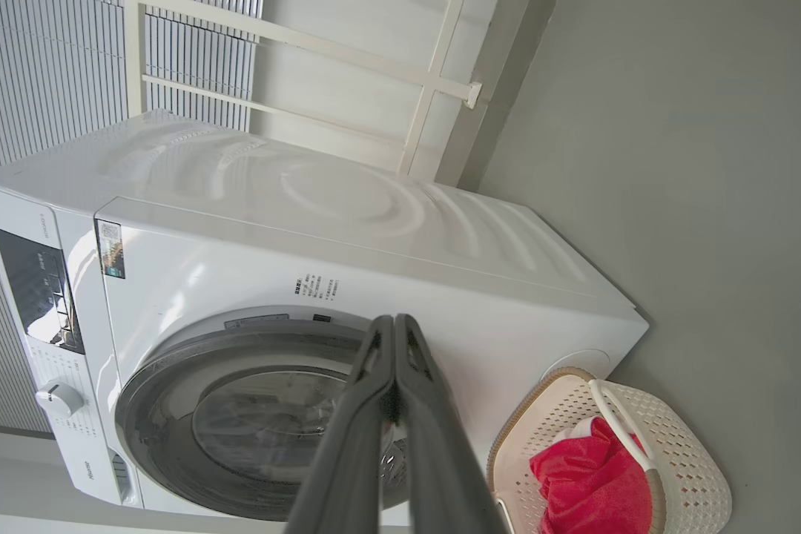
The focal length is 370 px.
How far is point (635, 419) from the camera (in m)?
0.384
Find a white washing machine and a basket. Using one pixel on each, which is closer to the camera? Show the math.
White washing machine: at (210, 249), depth ≈ 39.8 cm
Basket: at (569, 397), depth ≈ 52.7 cm
Compare the depths: 39.8 < 52.7
Answer: white washing machine
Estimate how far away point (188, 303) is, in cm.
43.4
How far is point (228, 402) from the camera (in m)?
0.528
